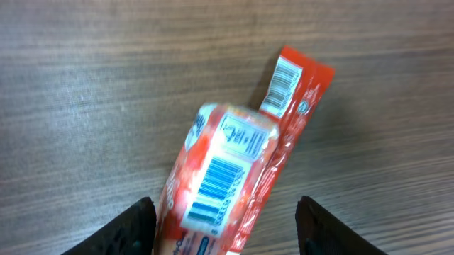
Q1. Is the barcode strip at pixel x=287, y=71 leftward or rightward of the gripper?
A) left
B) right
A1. B) right

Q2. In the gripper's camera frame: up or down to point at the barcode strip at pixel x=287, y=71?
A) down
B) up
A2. B) up

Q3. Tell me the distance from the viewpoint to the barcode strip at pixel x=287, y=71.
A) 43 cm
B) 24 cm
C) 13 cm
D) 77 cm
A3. C) 13 cm

